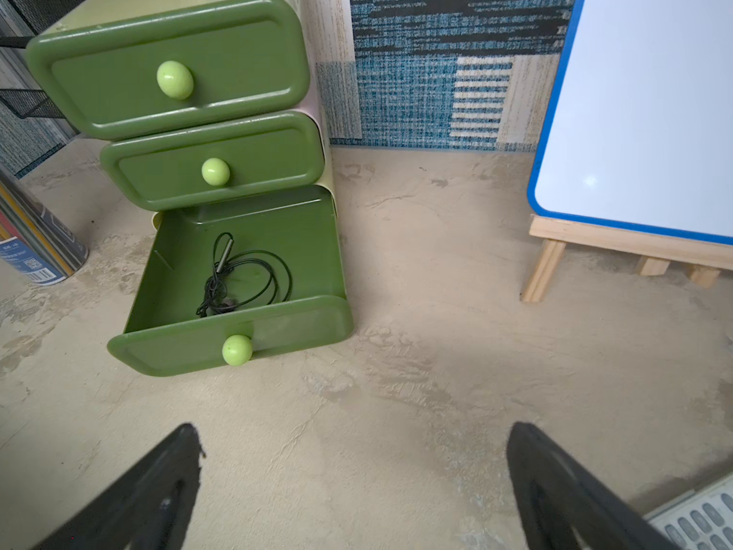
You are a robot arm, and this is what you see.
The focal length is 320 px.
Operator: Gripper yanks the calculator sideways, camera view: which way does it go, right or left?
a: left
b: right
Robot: a: left
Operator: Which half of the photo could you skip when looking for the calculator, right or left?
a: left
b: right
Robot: a: left
